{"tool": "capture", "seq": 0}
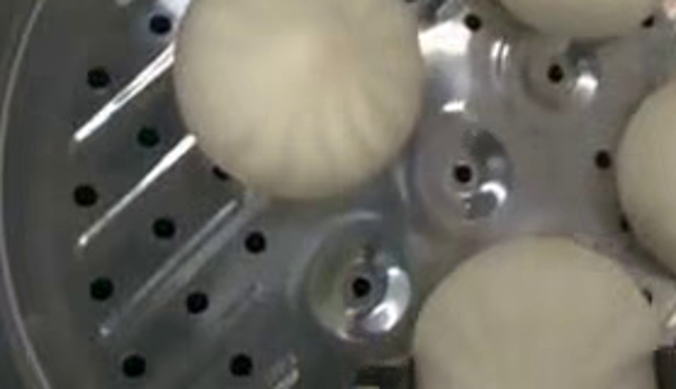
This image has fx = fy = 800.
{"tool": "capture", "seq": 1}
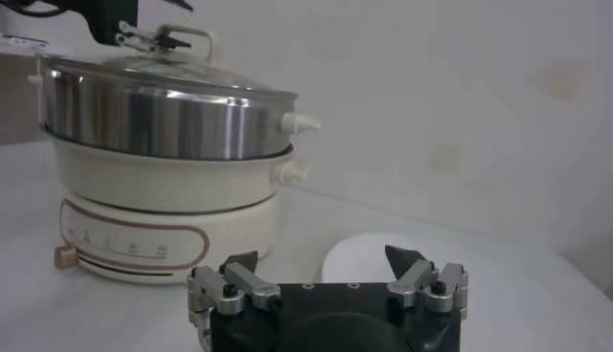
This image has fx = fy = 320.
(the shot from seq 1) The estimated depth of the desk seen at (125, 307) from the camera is twelve inches.
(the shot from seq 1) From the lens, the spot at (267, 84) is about twenty-eight inches away.
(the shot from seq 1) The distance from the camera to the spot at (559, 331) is fifteen inches.
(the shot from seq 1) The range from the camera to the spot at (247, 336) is five inches.
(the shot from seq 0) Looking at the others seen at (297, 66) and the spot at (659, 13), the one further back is the spot at (659, 13).
